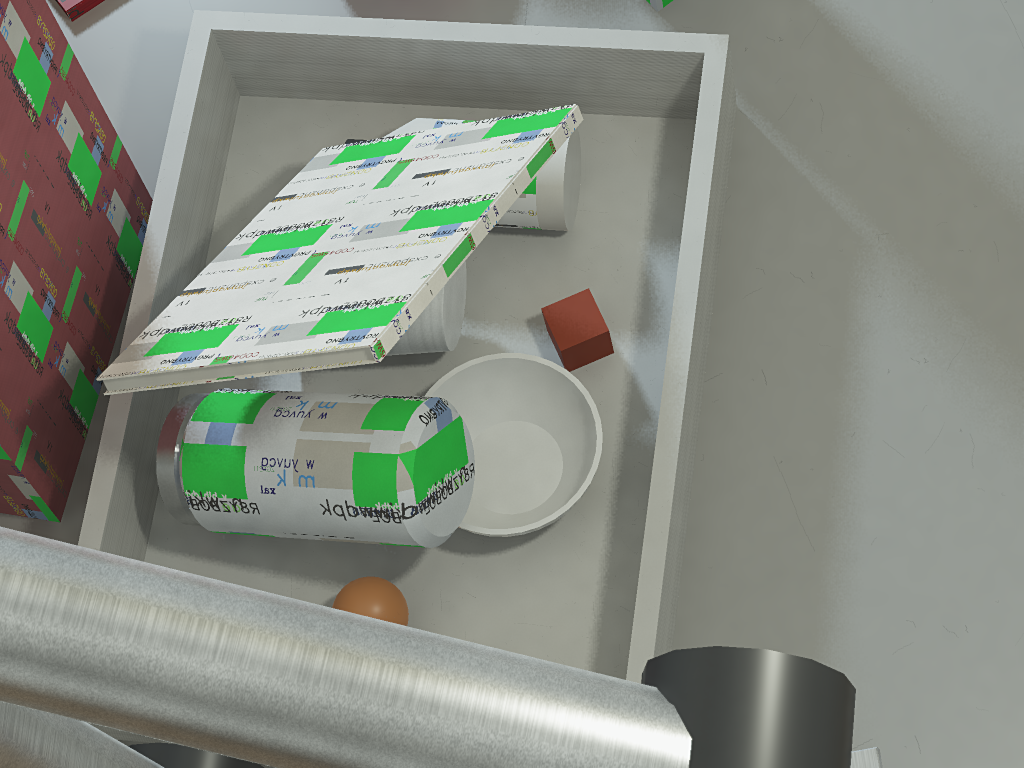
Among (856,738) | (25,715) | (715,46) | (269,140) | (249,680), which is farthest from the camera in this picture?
(269,140)

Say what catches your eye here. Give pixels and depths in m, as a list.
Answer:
- bowl (523, 440): 1.401 m
- cube (577, 330): 1.398 m

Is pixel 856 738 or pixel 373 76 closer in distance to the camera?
pixel 856 738

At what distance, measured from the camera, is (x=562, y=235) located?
1.455 m

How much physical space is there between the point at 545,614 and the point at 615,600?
37 millimetres

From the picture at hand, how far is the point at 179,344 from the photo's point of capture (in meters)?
1.258

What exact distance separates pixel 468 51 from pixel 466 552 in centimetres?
27.8

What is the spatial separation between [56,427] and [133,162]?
19.2 centimetres

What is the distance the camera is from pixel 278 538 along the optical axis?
1401 mm

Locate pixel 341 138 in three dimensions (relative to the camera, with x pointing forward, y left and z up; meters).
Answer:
(1.500, 0.098, 0.141)

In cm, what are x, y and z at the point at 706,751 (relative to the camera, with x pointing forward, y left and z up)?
(84.0, -6.2, -11.8)

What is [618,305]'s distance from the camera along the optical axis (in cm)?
143.2

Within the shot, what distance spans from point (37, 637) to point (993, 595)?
64.6 cm

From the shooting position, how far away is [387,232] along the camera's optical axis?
1.287 m

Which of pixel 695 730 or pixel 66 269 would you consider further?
pixel 66 269

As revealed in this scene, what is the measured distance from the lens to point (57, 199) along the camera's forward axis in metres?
1.357

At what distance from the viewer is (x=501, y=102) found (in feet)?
4.878

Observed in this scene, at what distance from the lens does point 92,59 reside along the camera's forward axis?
5.084 feet
